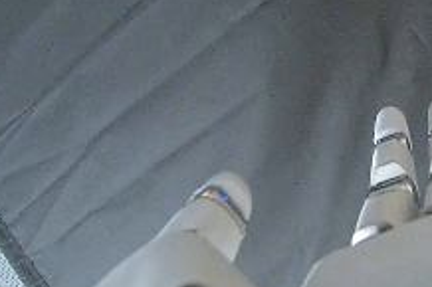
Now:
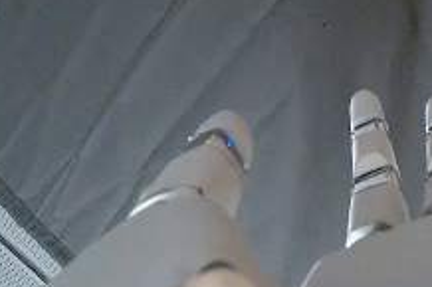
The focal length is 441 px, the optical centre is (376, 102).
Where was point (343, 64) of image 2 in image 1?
[312, 78]
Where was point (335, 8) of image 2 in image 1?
[313, 25]
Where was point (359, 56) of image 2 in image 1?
[328, 74]
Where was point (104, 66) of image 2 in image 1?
[74, 32]
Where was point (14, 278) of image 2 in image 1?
out of view
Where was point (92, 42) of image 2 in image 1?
[66, 6]
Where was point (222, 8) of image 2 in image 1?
[204, 1]
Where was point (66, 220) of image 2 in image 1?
[1, 179]
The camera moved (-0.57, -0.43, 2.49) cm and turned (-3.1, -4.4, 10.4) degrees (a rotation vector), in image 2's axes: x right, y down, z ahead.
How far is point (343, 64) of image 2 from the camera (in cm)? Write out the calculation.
Same point in image 1: (312, 78)
Lens distortion: small
Corrected for the turn = (312, 78) rotated by (3.1, 4.4, -10.4) degrees = (341, 63)
Disparity in x = 341 - 343 = -2 px, too small to triangulate
Estimated depth ≈ 56.8 cm
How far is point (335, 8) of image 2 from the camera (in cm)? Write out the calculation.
Same point in image 1: (313, 25)
Lens distortion: small, but non-square pixels can throw off triangulation
Estimated depth ≈ 55.6 cm
